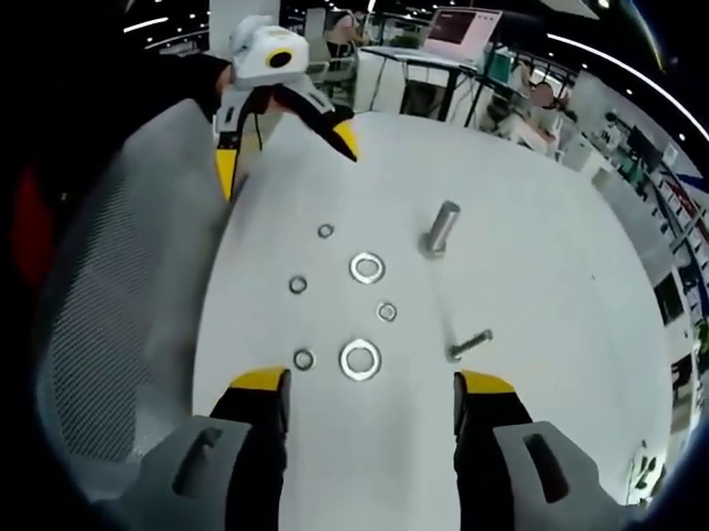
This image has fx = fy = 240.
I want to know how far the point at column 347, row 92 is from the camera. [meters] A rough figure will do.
The point at column 347, row 92 sits about 2.11 m away.
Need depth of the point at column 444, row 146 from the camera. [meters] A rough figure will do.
It's about 0.41 m away.
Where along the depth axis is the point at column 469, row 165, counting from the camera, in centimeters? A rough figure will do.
38 cm from the camera.
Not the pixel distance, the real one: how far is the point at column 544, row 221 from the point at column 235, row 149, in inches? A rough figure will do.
~19 in
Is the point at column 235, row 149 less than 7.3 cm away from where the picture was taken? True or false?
False
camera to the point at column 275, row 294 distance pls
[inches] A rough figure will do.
Maybe 8 in.
